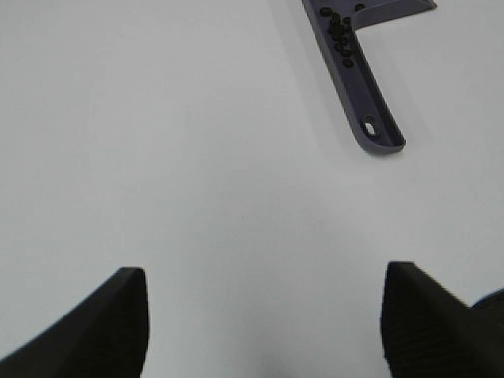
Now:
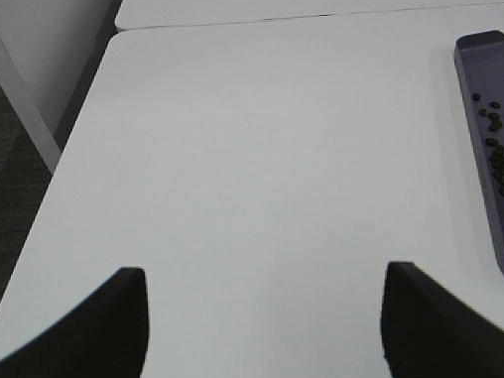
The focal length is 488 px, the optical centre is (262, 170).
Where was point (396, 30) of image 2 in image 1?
out of view
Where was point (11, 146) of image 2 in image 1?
out of view
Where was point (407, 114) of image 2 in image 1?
[236, 1]
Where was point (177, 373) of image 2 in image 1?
hidden
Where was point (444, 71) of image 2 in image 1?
out of view
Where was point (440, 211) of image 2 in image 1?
[292, 102]
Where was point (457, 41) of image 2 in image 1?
out of view
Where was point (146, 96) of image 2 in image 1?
out of view
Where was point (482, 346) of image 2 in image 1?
on the gripper
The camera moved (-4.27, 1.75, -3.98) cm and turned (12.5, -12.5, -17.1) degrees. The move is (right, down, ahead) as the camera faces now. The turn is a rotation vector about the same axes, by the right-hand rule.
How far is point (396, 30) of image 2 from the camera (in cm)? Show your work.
In image 1: out of view, so can't triangulate
Estimated depth ≈ 63.4 cm
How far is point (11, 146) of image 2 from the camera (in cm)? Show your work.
In image 1: out of view, so can't triangulate
Estimated depth ≈ 174.2 cm
